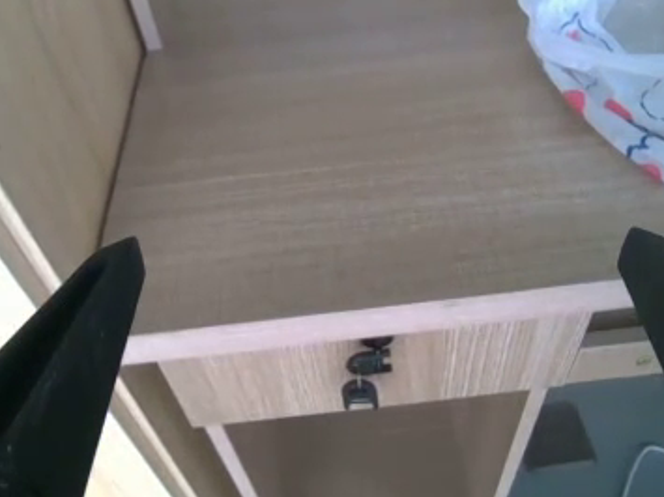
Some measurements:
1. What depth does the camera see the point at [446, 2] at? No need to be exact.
Roughly 59 centimetres from the viewpoint.
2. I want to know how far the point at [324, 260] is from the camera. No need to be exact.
39 centimetres.
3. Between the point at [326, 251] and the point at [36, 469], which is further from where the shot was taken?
Farther: the point at [326, 251]
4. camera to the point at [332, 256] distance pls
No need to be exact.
It's about 39 centimetres away.
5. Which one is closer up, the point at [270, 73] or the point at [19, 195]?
The point at [19, 195] is closer.
